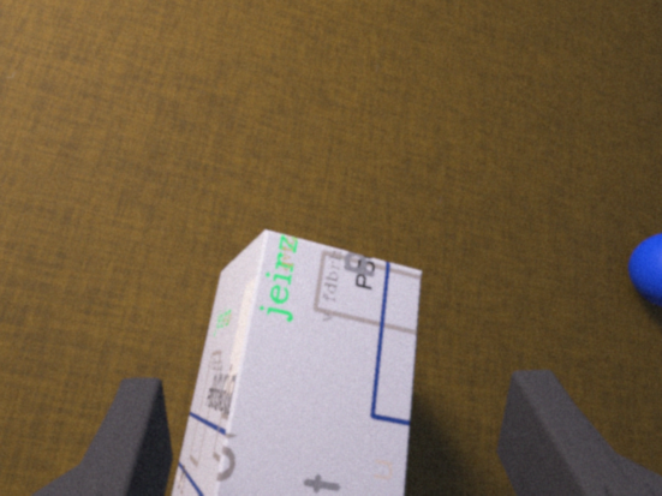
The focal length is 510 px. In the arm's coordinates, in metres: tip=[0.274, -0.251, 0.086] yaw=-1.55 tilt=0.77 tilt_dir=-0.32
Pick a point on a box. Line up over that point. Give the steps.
Box: pixel (304, 376)
Spot straight below the gripper: (290, 407)
Offset right in the picture ≈ 0.005 m
Offset up in the picture ≈ 0.008 m
Picture right, in the arm's axes = (cos(yaw), sin(yaw)) = (cos(-1.55), sin(-1.55)) = (0.021, -1.000)
Picture up, in the arm's axes = (-sin(yaw), cos(yaw)) = (1.000, 0.021)
Move = offset right · picture right + offset up · picture up = 0.005 · (0.021, -1.000) + 0.008 · (1.000, 0.021) = (0.008, -0.005) m
Goal = tip + move = (0.274, -0.251) + (0.008, -0.005) = (0.282, -0.256) m
Distance to move = √(0.008² + (-0.005)²) = 0.009 m
Lined up to begin with (within 0.02 m)? 0.009 < 0.02, so yes
